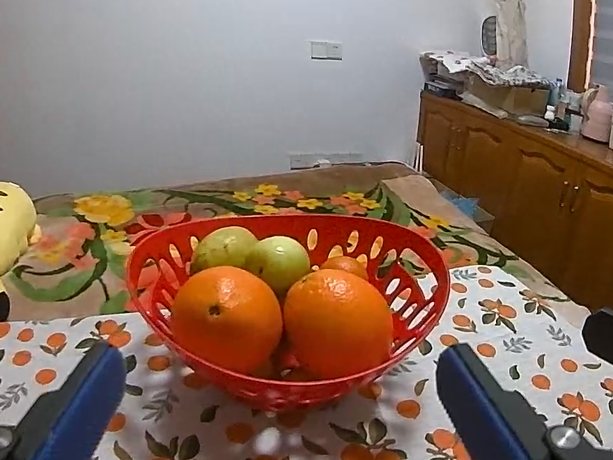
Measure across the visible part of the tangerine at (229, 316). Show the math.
Actual span ≈ 7.6 cm
Edge pixels: (176, 294), (280, 338)
Apparent span = √((280 - 176)² + (338 - 294)²) = 113 px
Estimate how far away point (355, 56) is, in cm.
215.4
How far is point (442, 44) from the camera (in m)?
2.226
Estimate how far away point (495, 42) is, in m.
2.080
